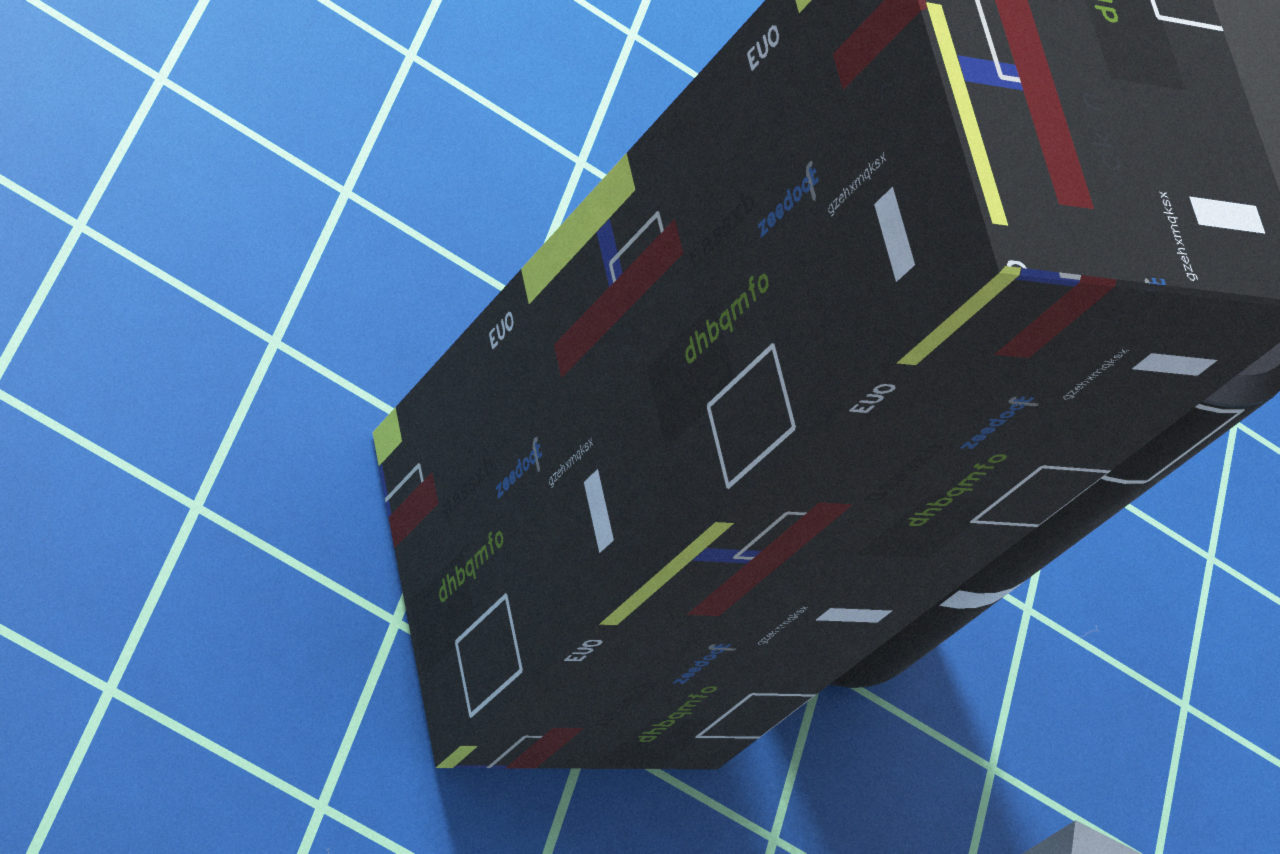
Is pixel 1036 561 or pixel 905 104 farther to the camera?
pixel 1036 561

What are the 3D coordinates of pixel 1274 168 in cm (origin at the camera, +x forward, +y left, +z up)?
(81.0, -17.3, 7.0)

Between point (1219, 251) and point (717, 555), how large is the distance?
10.2 centimetres

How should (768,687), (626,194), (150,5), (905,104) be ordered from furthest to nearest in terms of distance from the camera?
(150,5) > (768,687) > (626,194) > (905,104)

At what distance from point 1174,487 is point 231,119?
0.250 m

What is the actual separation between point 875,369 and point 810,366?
0.057 feet

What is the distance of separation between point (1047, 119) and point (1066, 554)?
0.248m

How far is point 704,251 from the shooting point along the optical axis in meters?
0.507

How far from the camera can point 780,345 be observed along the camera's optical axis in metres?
0.486

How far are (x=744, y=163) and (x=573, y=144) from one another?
183 millimetres

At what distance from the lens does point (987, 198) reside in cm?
44.5

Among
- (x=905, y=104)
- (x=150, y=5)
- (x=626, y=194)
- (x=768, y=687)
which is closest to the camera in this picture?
(x=905, y=104)

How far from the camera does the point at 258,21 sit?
647 millimetres

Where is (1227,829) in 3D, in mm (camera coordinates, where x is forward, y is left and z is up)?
(677, -134, -92)

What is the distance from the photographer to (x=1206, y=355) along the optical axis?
0.480 m

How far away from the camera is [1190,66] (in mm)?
487

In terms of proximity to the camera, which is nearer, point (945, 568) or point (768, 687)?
point (945, 568)

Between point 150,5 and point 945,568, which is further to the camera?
point 150,5

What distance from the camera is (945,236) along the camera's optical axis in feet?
1.479

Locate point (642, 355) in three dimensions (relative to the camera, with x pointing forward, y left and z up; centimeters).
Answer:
(52.2, 0.0, 1.3)

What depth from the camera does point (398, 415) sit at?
598mm

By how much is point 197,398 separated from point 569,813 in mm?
110

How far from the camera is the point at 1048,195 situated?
17.81 inches
